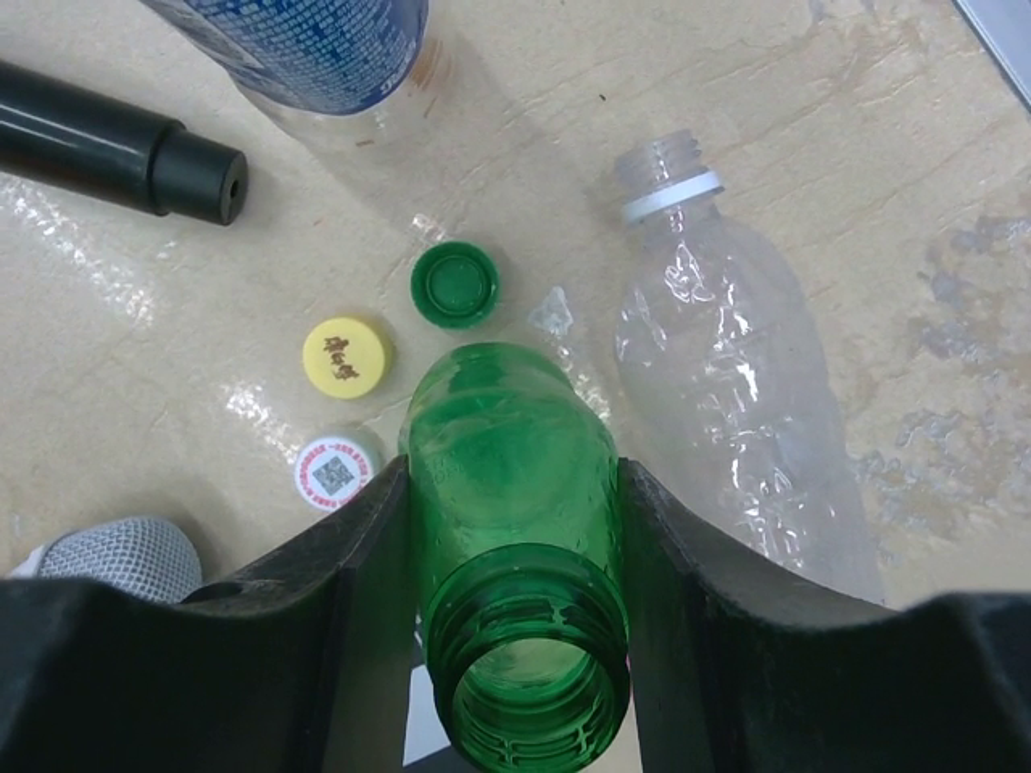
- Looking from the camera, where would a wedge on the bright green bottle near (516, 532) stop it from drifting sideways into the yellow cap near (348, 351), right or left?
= left
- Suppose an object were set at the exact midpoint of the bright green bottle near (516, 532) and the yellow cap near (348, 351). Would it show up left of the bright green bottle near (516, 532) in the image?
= yes
